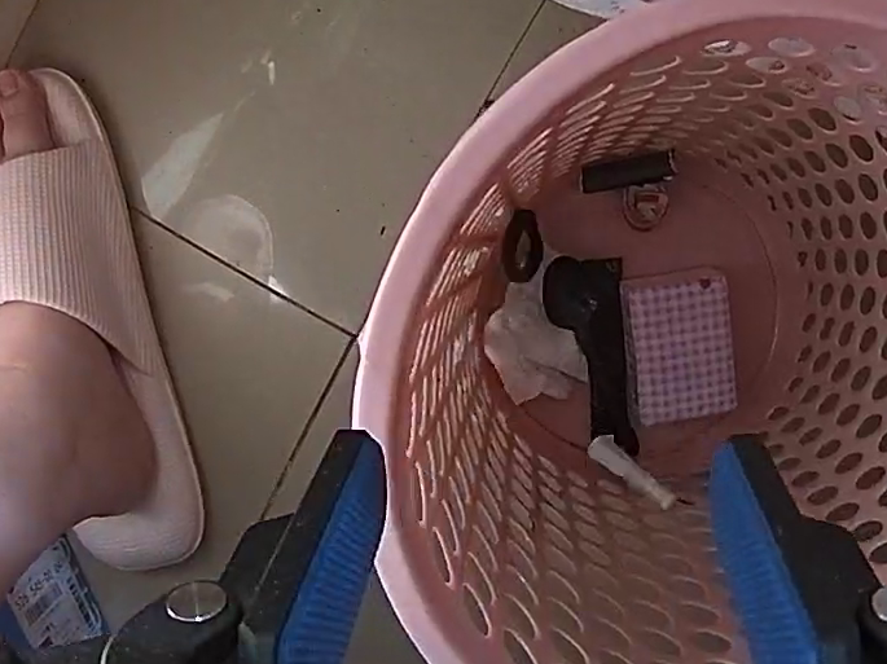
From the camera's view, which side of the pink checked card at (680, 347) should you push, left or right, to slide it away from the pink slipper?
Answer: left
For a grab at the centre of this view, which way should the robot correct to get the pink slipper, right or left?
Answer: left
Someone directly in front of the camera, looking back at it, wants to face the black strip. Should they turn left or right?
Answer: left
